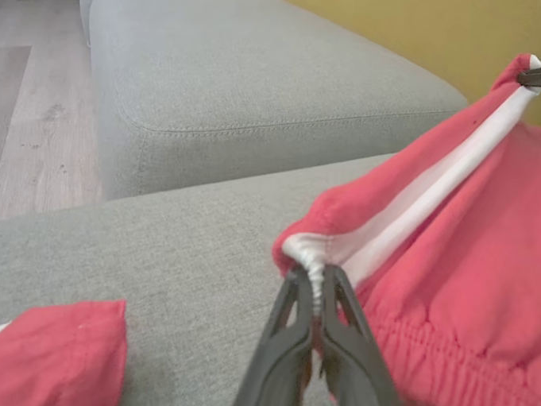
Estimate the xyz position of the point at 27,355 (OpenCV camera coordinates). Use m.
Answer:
(-0.074, 0.047, 0.122)

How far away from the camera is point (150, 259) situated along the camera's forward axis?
210 millimetres

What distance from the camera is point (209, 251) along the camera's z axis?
21.5 cm

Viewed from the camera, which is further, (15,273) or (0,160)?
(0,160)

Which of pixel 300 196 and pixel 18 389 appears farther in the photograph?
pixel 300 196

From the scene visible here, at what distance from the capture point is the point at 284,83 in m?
0.544

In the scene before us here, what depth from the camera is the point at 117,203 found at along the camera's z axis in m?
0.262

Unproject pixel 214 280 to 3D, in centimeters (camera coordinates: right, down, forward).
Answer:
(-2.8, 3.9, 19.5)

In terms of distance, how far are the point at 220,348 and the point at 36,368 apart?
2.52 inches

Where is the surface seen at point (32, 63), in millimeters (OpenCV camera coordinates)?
(-922, -538, 1667)

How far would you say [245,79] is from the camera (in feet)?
1.767

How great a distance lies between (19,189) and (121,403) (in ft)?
3.130

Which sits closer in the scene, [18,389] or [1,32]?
[18,389]

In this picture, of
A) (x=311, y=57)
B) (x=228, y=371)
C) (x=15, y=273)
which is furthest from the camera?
(x=311, y=57)

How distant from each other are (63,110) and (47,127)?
128mm

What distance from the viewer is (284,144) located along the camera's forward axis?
50.1cm

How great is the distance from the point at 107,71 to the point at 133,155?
233mm

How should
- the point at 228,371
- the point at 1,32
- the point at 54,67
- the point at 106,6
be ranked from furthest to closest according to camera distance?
the point at 1,32 → the point at 54,67 → the point at 106,6 → the point at 228,371

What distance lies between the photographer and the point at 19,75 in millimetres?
1551

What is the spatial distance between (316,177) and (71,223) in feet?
0.540

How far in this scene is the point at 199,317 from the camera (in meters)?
0.173

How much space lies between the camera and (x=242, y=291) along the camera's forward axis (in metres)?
0.186
